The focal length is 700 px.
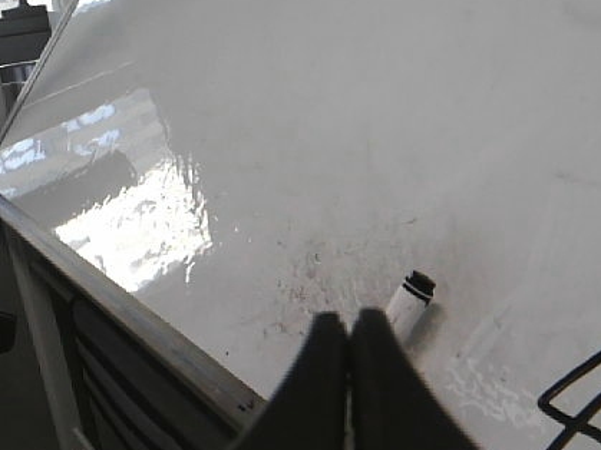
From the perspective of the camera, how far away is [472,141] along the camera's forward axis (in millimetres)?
358

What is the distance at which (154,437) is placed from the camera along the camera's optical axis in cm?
70.2

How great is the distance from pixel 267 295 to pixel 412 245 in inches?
4.33

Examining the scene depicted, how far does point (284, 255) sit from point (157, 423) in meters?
0.32

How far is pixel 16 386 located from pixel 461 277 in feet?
2.92

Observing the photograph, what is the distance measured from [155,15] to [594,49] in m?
0.50

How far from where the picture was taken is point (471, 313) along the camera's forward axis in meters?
0.33

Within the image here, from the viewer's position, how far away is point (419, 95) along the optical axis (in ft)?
1.31

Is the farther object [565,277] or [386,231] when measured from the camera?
[386,231]

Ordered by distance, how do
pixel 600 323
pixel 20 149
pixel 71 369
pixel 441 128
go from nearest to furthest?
pixel 600 323 < pixel 441 128 < pixel 20 149 < pixel 71 369

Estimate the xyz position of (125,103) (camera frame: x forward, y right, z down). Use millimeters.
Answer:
(686, -168, -117)

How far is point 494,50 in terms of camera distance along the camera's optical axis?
0.37m

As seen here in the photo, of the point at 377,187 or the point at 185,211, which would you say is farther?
the point at 185,211

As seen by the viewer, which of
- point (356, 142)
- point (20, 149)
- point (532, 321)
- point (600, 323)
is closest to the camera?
point (600, 323)

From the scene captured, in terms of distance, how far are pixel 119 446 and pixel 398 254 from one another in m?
0.59

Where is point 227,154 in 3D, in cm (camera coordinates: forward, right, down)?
(52.5, -5.4, -5.3)

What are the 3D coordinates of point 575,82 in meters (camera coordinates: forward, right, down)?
(0.323, 0.131, -0.068)

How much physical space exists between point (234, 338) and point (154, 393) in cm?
25.7

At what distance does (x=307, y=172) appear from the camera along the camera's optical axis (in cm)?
44.9

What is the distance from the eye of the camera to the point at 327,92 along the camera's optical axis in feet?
1.52

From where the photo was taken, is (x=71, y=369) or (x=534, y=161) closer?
(x=534, y=161)

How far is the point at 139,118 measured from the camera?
2.139 ft

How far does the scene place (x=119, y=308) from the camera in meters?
0.55
